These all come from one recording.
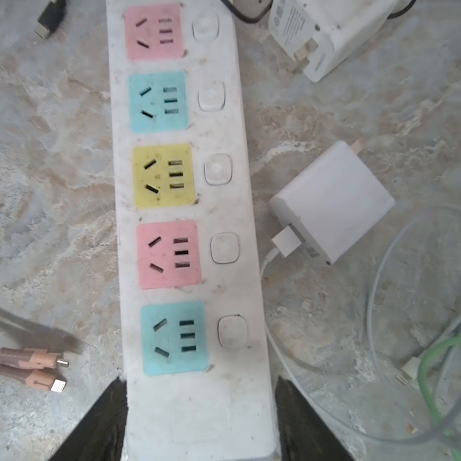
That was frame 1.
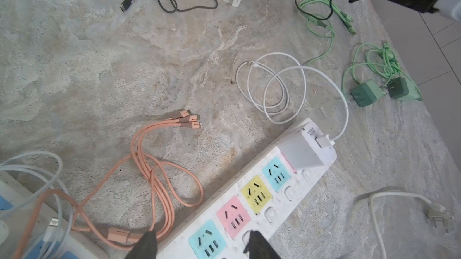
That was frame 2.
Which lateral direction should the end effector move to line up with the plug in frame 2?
left
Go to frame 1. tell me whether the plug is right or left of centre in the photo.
left
